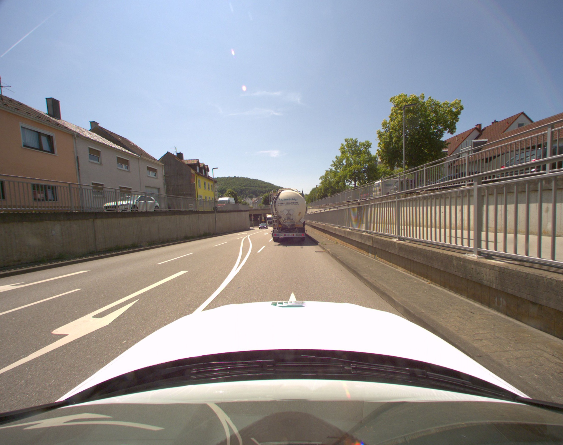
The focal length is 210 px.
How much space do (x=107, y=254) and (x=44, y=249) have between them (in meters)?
2.03

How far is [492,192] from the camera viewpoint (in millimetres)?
3104

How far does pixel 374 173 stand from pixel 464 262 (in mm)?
27068

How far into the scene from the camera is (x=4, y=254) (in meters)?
7.13

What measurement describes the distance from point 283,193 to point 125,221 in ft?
31.9

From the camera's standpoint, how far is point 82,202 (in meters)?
17.2

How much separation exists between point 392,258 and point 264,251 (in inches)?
259

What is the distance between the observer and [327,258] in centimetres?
863

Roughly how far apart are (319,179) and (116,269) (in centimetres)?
4164

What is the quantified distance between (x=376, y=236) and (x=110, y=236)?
13194 mm

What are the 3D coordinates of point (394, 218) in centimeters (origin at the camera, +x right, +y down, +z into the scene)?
(312, -7, 600)

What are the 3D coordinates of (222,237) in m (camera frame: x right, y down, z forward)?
(-7.00, 1.73, 23.28)

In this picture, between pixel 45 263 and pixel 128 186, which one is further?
pixel 128 186

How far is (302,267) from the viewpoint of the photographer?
7.15 metres

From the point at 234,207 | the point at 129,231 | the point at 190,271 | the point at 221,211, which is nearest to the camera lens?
the point at 190,271

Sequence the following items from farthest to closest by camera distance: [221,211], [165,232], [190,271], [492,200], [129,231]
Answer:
[221,211], [165,232], [129,231], [190,271], [492,200]

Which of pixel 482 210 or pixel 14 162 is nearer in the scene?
pixel 482 210

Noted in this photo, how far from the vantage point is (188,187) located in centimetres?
4030

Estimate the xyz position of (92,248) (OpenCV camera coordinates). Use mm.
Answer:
(-9485, 1324, 10365)

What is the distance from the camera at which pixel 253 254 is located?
996 centimetres

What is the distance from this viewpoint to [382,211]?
675cm

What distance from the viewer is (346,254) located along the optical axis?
8.54 meters

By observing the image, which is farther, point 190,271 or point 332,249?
point 332,249
